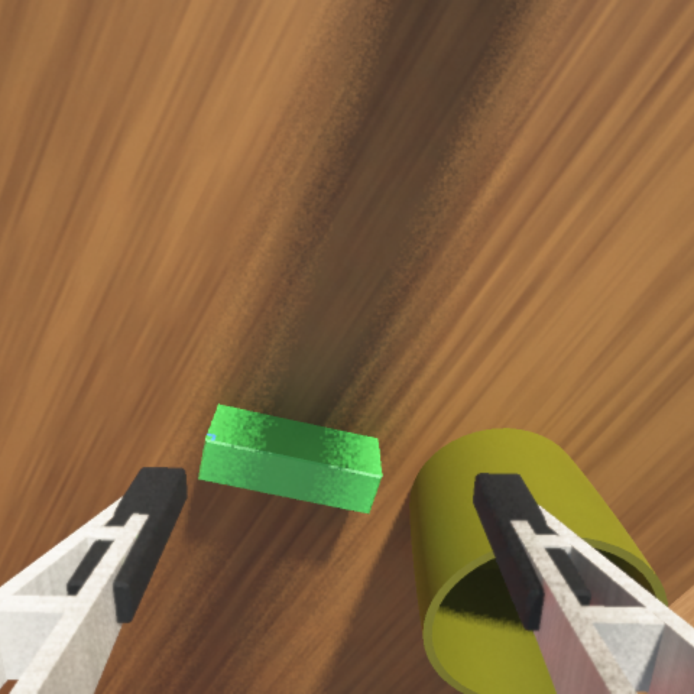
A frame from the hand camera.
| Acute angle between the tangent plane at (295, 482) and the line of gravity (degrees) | 90 deg |
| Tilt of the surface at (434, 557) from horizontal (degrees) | 89 deg |
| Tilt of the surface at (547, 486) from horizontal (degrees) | 88 deg |
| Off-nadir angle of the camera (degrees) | 24 deg |
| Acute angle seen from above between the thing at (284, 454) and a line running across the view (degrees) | 14 deg |
